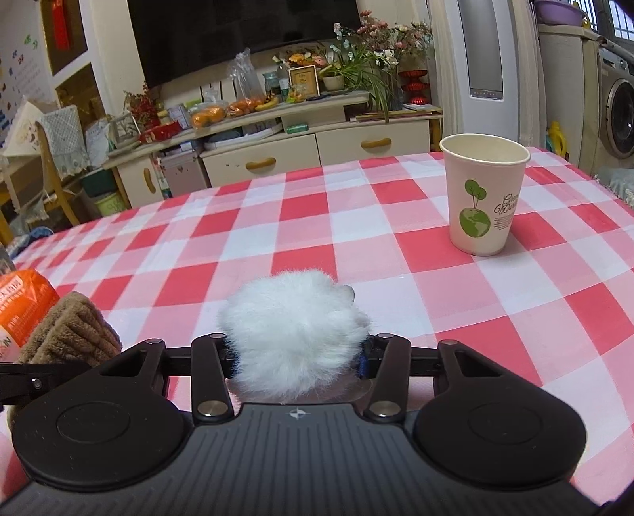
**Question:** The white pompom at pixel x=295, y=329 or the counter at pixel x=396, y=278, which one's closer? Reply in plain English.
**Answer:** That would be the white pompom.

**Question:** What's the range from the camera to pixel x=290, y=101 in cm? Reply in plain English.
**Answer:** Close to 115.9 cm.

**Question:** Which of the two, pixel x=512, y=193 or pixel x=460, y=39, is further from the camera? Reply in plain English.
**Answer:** My answer is pixel x=460, y=39.

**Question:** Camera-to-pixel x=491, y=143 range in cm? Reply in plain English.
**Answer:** It's about 18.9 cm away.

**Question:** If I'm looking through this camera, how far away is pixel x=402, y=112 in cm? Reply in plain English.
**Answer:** Somewhere near 113.0 cm.

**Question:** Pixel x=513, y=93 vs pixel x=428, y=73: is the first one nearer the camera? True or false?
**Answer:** true

